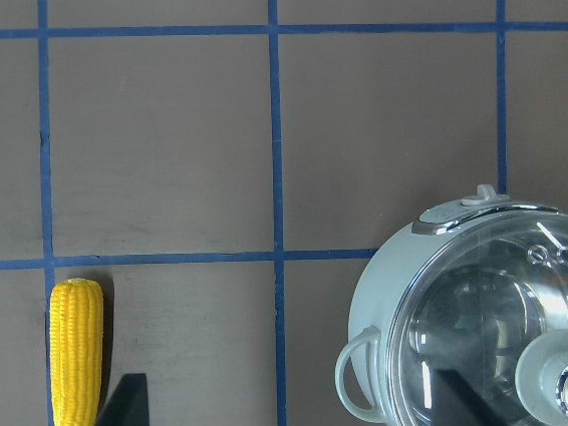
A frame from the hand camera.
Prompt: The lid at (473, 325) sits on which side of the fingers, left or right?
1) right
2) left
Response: 1) right

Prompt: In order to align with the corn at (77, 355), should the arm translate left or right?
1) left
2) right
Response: 1) left

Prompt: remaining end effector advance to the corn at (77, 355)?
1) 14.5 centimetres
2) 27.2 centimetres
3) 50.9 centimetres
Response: 2) 27.2 centimetres

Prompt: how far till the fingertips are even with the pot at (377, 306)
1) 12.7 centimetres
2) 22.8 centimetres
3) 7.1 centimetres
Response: 2) 22.8 centimetres

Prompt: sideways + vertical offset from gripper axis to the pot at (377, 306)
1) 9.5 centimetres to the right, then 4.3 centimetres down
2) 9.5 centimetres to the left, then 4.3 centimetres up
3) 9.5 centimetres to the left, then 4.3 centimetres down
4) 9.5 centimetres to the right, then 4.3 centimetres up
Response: 1) 9.5 centimetres to the right, then 4.3 centimetres down

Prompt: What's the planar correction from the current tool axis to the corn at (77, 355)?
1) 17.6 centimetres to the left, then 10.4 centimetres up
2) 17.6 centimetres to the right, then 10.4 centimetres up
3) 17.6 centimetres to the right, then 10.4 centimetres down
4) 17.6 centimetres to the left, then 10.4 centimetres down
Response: 4) 17.6 centimetres to the left, then 10.4 centimetres down

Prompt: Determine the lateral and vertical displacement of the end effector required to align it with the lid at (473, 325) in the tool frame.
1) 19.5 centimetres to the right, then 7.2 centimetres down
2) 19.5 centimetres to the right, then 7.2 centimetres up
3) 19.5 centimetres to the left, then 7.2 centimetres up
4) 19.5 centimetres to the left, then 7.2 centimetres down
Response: 1) 19.5 centimetres to the right, then 7.2 centimetres down

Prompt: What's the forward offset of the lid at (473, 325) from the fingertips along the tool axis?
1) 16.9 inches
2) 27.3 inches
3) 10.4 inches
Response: 3) 10.4 inches

